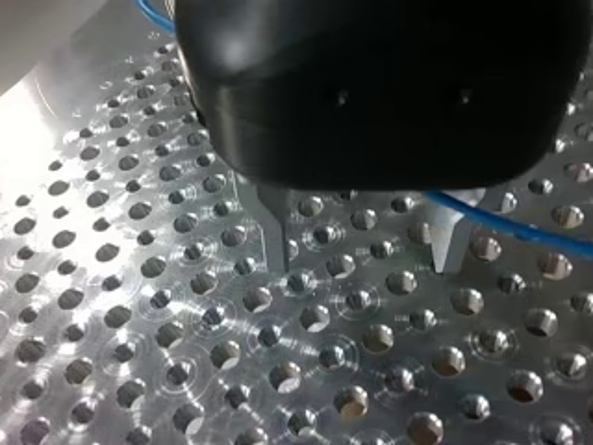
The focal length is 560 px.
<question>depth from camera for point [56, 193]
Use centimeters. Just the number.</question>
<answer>22.5</answer>
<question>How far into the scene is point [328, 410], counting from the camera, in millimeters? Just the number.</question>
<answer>149</answer>
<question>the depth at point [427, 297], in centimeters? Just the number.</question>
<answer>16.5</answer>
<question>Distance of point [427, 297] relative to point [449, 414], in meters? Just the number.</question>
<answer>0.035</answer>
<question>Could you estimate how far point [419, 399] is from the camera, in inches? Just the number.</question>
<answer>5.7</answer>
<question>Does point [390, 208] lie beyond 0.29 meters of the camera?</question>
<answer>no</answer>
